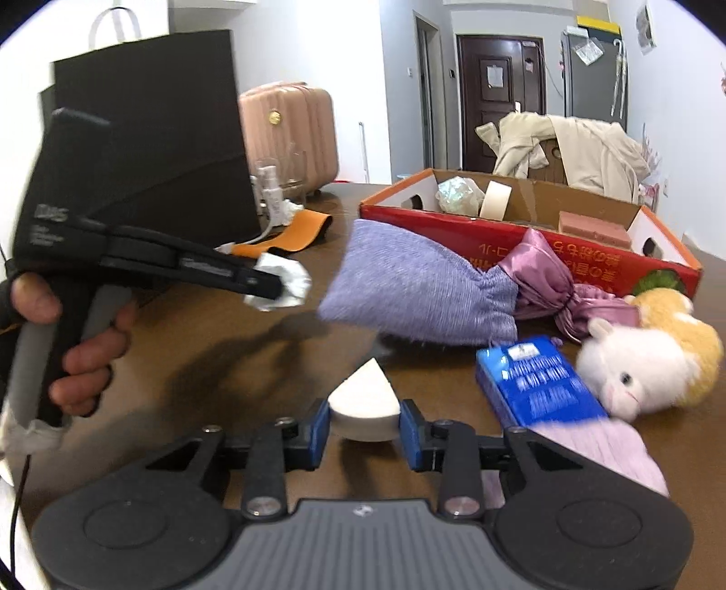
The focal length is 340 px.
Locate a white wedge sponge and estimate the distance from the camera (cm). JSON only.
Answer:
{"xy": [363, 404], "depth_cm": 13.1}

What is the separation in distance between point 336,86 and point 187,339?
296.5 centimetres

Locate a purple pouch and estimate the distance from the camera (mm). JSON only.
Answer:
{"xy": [418, 286], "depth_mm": 204}

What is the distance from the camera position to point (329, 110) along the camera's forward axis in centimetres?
57.7

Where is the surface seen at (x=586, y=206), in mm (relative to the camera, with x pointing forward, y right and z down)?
(372, 306, -168)

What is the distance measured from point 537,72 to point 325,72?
9.206ft

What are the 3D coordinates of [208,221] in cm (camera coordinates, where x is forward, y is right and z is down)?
(38.7, -20.3, -13.7)

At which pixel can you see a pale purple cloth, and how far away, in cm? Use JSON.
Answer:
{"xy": [613, 449], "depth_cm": 11.1}

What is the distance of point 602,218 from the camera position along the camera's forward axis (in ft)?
1.196

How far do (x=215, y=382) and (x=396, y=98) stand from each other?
3.016m

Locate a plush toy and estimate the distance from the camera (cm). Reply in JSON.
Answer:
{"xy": [645, 359], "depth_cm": 14.5}

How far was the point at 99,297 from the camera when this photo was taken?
0.432 feet

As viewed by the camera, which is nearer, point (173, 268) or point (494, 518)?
point (494, 518)

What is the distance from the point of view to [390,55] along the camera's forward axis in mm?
2142

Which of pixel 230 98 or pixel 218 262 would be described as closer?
pixel 218 262

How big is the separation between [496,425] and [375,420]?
0.295ft

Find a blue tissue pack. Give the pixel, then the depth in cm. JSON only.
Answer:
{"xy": [540, 381], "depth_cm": 16.5}

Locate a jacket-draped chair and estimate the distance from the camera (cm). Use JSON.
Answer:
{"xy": [572, 150], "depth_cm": 80.1}

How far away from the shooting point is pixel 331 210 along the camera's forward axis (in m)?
0.547

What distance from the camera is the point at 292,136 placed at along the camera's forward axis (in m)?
0.529

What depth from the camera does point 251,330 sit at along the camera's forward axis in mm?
275

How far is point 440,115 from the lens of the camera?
337.2cm

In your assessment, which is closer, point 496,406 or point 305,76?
point 496,406
